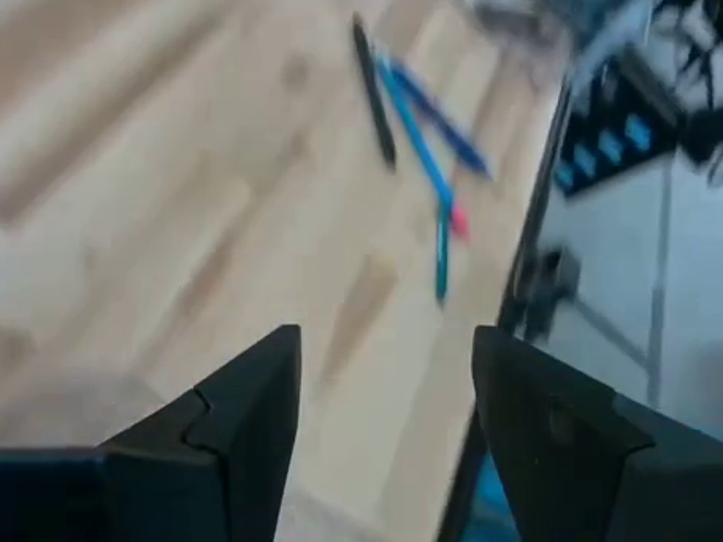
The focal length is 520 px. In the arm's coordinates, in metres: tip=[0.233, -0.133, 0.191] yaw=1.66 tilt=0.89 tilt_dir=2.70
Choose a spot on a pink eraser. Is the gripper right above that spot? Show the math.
Pink eraser: pixel (460, 219)
Going straight down, the gripper lands at: (161, 423)
Offset right in the image ≈ 0.226 m
Offset up in the image ≈ 0.179 m
Image right, in the arm's axes = (cos(yaw), sin(yaw)) = (cos(1.66), sin(1.66)) = (-0.089, 0.996)
Image up, in the arm's axes = (-sin(yaw), cos(yaw)) = (-0.996, -0.089)
Move = offset right × image right + offset up × image up = 0.226 × (-0.089, 0.996) + 0.179 × (-0.996, -0.089) = (-0.198, 0.209) m
Target = tip + move = (0.233, -0.133) + (-0.198, 0.209) = (0.035, 0.076) m
Distance to move = √((-0.198)² + 0.209²) = 0.288 m
Lined up (within 0.02 m)? 0.288 ≥ 0.02, so no
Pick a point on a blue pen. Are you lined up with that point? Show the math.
Blue pen: pixel (466, 152)
Going straight down, the gripper lands at: (161, 423)
Offset right in the image ≈ 0.239 m
Offset up in the image ≈ 0.250 m
Image right, in the arm's axes = (cos(yaw), sin(yaw)) = (cos(1.66), sin(1.66)) = (-0.089, 0.996)
Image up, in the arm's axes = (-sin(yaw), cos(yaw)) = (-0.996, -0.089)
Move = offset right × image right + offset up × image up = 0.239 × (-0.089, 0.996) + 0.250 × (-0.996, -0.089) = (-0.270, 0.216) m
Target = tip + move = (0.233, -0.133) + (-0.270, 0.216) = (-0.037, 0.083) m
Distance to move = √((-0.270)² + 0.216²) = 0.346 m
Lined up (within 0.02 m)? 0.346 ≥ 0.02, so no
